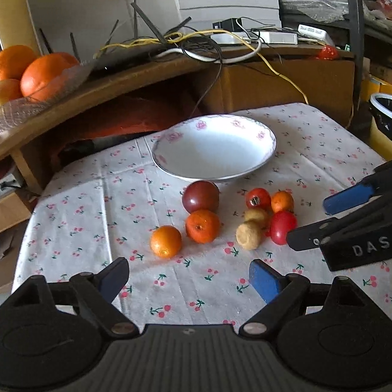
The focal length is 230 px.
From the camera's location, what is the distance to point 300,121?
1.280ft

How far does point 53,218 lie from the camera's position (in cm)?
28.6

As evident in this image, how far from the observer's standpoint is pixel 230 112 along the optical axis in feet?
1.423

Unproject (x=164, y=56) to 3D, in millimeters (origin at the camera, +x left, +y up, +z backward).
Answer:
(60, 281, -385)

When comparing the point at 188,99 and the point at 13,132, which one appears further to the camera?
the point at 188,99

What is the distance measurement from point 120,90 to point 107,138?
0.118 metres

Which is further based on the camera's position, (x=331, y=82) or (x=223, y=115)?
(x=331, y=82)

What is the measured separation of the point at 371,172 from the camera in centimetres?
26.2

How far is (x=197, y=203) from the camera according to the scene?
23.8 cm

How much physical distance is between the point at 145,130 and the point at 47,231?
0.249 metres

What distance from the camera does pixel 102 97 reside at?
0.297 m

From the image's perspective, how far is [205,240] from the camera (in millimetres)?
219

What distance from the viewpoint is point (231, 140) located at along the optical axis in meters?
0.362

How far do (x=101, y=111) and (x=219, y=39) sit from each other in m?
0.381

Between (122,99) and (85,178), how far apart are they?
205mm

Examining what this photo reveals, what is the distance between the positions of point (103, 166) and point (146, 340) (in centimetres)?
36.6

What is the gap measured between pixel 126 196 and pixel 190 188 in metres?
0.109

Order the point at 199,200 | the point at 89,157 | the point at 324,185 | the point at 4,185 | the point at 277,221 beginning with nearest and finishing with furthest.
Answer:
the point at 277,221, the point at 199,200, the point at 324,185, the point at 4,185, the point at 89,157

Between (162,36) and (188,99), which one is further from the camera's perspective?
(188,99)

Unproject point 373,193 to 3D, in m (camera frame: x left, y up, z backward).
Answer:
(-0.150, 0.005, -0.145)

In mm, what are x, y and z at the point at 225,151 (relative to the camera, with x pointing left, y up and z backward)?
(-46, 68, -342)

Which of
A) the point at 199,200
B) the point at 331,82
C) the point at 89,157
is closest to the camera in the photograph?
the point at 199,200

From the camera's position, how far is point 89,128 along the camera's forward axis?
394 mm
